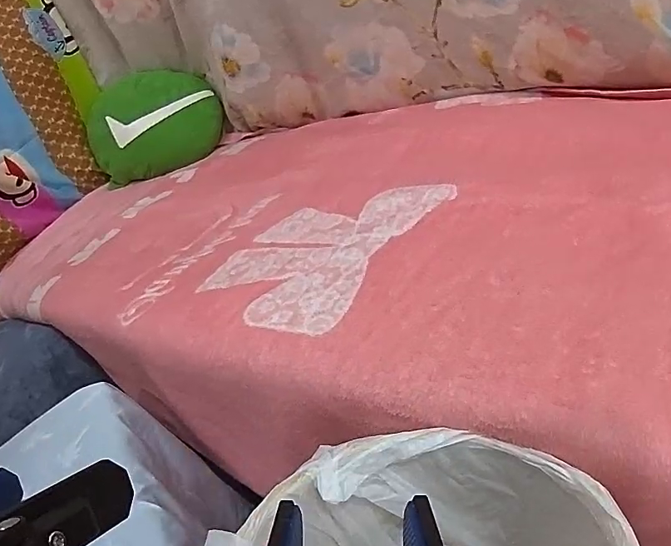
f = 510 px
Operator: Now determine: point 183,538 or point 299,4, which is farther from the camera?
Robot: Point 299,4.
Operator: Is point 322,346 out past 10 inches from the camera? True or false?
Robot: True.
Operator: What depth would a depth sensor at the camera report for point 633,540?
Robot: Approximately 8.1 inches.
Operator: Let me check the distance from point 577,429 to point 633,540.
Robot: Approximately 3.0 inches.
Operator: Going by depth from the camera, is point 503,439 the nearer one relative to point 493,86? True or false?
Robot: True.
